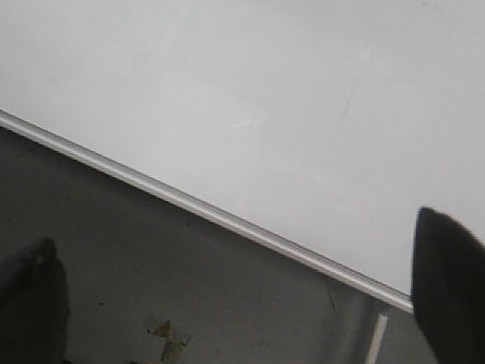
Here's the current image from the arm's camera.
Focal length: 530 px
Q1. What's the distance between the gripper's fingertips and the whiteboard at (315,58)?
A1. Approximately 307 mm

